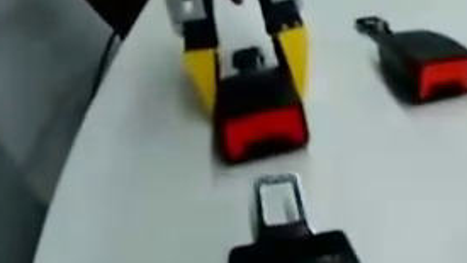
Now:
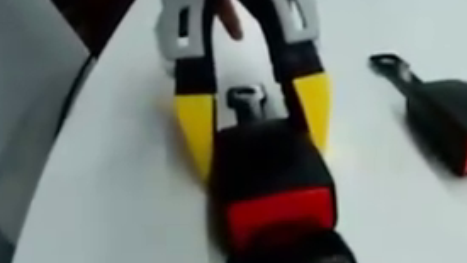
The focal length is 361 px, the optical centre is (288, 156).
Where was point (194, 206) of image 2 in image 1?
[202, 138]
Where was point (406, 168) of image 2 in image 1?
[374, 102]
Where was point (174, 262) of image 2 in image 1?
[181, 176]
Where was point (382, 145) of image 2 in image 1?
[356, 86]
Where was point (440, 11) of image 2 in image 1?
out of view
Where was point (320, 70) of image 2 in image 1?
[300, 23]
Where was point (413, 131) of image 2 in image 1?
[384, 74]
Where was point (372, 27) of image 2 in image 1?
out of view
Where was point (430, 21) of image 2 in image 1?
out of view
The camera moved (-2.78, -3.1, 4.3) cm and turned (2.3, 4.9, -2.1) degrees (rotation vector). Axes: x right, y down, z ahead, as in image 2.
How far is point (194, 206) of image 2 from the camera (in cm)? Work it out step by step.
Same point in image 1: (202, 138)
Lens distortion: small
Without the rotation = (202, 138) rotated by (-2.3, -4.9, 2.1) degrees = (169, 148)
Shift in y = 148 - 206 = -58 px
Pixels from centre = 148 - 156 = -8 px
Depth = (focal length · move down - pixels from centre · move ahead) / shift = (361 · (-3.1) - (-8) · 4.3) / (-58) = (-1119.1 - (-34.4)) / (-58) = -1084.7 / (-58) = 18.7 cm
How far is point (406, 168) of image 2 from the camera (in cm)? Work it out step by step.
Same point in image 1: (374, 102)
Lens distortion: small
Without the rotation = (374, 102) rotated by (-2.3, -4.9, 2.1) degrees = (343, 120)
Shift in x = 343 - 406 = -63 px
Pixels from centre = 343 - 288 = 55 px
Depth = (focal length · move right - pixels from centre · move ahead) / shift = (361 · (-2.78) - 55 · 4.3) / (-63) = (-1003.58 - 236.5) / (-63) = -1240.08 / (-63) = 19.7 cm
